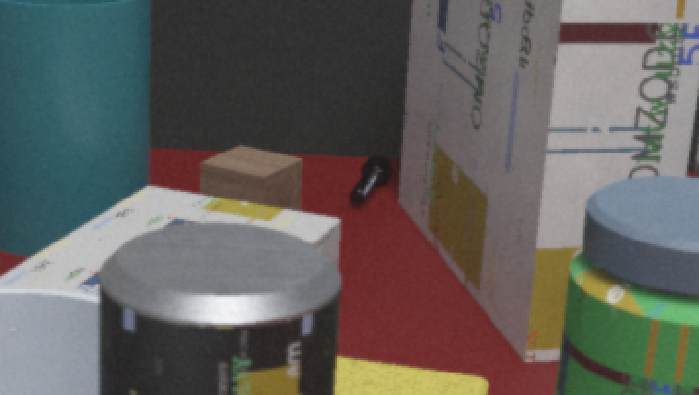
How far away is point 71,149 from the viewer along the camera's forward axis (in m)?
0.686

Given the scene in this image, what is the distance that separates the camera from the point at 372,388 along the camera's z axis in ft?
1.662

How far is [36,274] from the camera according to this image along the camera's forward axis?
1.894 feet

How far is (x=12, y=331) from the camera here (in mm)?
461

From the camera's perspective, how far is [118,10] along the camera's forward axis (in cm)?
67.8

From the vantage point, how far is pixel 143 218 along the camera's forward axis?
64.1cm

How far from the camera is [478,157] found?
26.47 inches

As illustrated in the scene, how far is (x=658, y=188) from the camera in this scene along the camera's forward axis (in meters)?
0.422

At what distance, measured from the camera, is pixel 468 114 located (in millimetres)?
684
